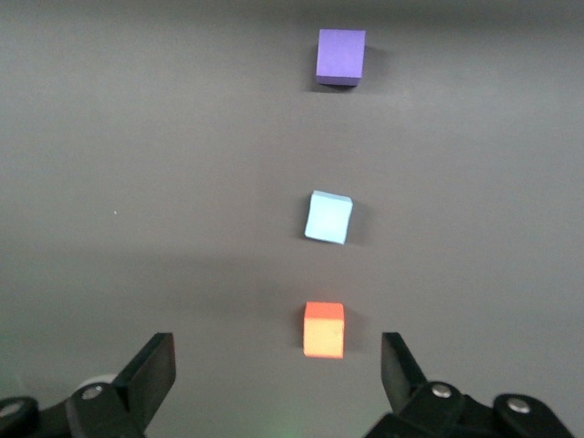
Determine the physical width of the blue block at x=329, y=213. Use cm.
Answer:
It's about 6.1 centimetres across.
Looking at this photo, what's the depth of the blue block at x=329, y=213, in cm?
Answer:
Around 53.6 centimetres.
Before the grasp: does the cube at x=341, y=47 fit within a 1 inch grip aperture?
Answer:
No.
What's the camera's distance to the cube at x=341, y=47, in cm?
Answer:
47.2 centimetres from the camera.
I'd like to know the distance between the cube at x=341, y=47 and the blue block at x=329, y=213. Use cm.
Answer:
About 23.1 centimetres apart.
